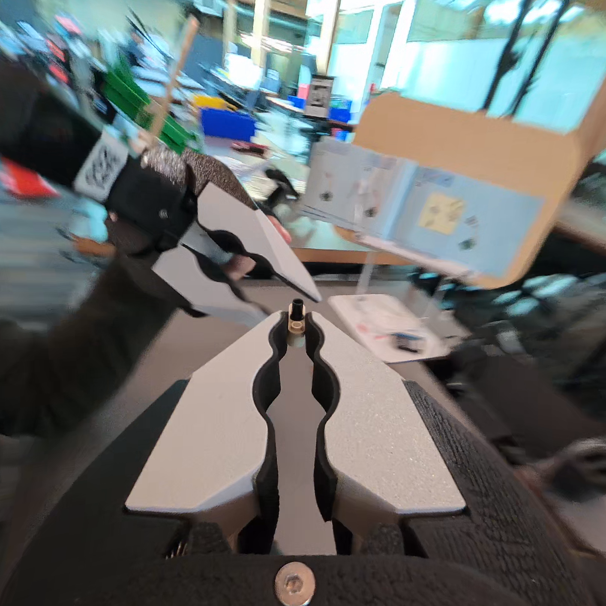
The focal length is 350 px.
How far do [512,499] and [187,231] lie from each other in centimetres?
22.8

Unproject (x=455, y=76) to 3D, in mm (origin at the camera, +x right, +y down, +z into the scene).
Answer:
(2066, -3008, 5186)

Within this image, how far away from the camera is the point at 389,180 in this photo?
613mm

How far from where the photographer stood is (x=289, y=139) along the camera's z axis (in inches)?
190.55

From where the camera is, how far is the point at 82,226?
662mm

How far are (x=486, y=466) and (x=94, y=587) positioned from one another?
7.4 centimetres

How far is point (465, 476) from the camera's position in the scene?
0.216 ft

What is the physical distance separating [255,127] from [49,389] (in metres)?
1.765

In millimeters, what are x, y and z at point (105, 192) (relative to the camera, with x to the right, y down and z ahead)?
(-131, -70, 237)

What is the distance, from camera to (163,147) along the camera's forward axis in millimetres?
239

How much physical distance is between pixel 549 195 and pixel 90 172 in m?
0.600

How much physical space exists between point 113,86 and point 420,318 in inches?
35.02

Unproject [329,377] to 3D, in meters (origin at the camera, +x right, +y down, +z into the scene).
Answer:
(0.007, 0.022, 0.097)

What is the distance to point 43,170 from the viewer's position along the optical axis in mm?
187

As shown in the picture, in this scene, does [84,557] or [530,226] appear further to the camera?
[530,226]

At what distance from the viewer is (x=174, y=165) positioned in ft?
0.761

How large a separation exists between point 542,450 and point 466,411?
0.117 m

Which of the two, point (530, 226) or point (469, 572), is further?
point (530, 226)

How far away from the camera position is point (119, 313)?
322mm

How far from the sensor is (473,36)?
505.9 cm
